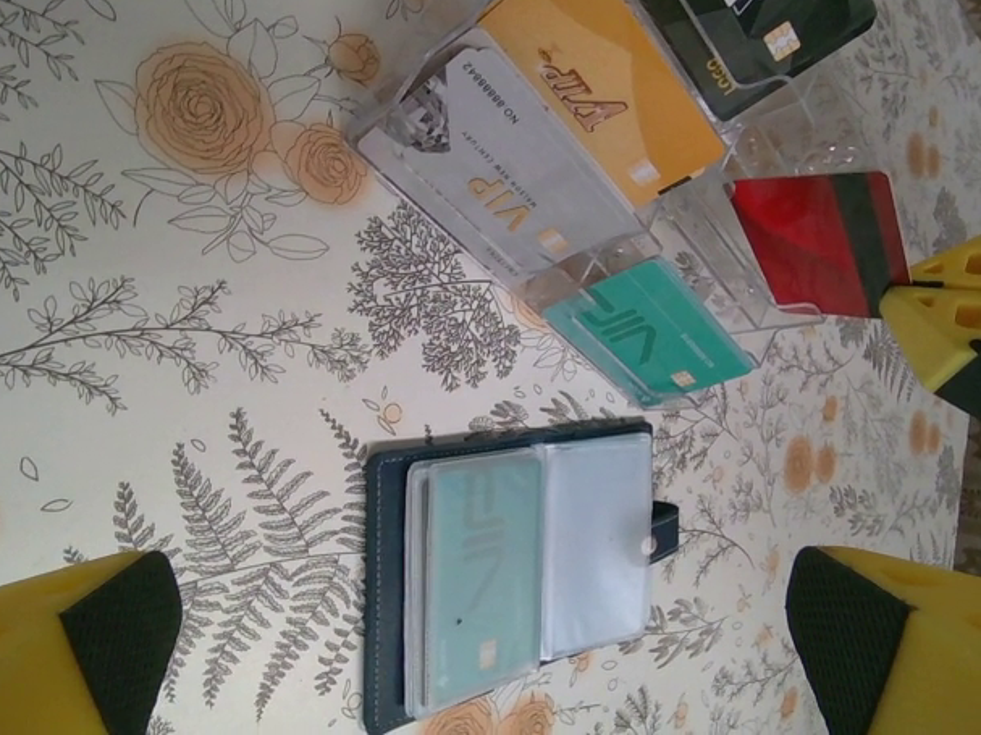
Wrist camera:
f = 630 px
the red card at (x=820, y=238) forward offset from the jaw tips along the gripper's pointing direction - 0.174 m
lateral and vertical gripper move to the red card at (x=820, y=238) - 0.137 m right; 0.003 m up
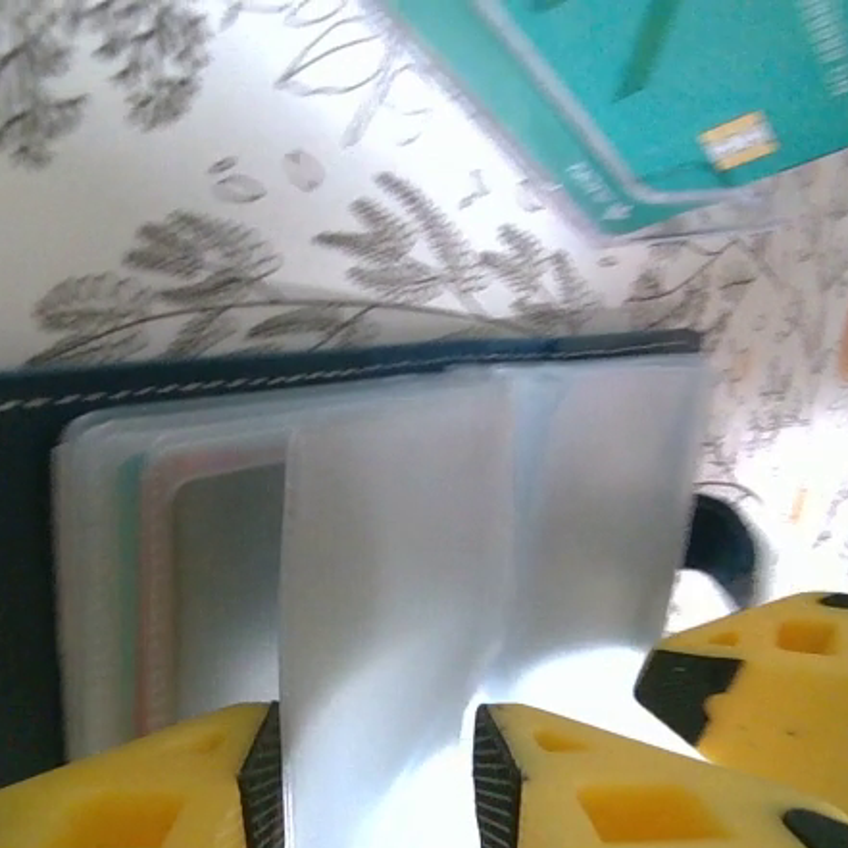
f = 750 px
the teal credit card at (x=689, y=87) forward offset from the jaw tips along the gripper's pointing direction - 0.050 m
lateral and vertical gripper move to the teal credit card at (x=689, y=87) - 0.044 m right; 0.074 m up
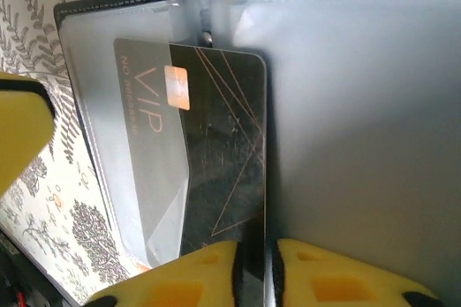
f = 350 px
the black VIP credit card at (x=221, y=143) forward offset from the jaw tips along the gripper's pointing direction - 0.014 m
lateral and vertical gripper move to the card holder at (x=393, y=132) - 0.026 m right; 0.041 m up
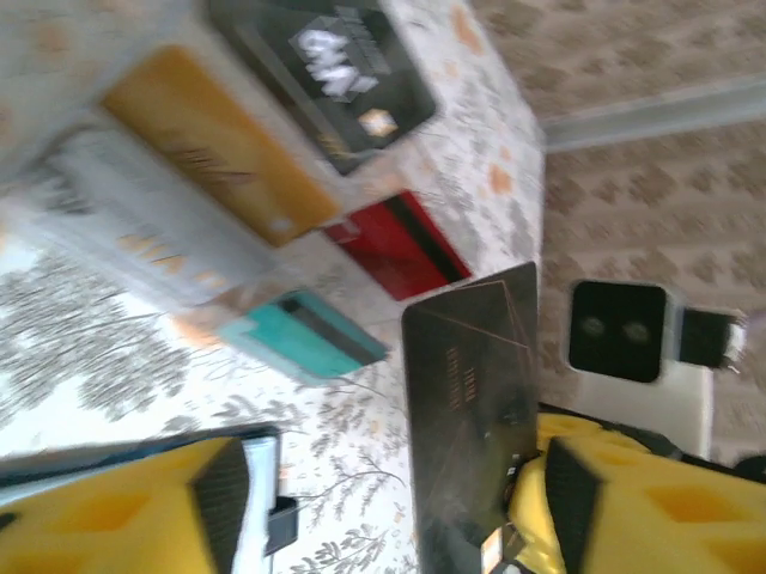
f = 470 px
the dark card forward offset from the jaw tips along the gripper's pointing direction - 0.015 m
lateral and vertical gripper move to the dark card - 0.016 m right; 0.000 m up
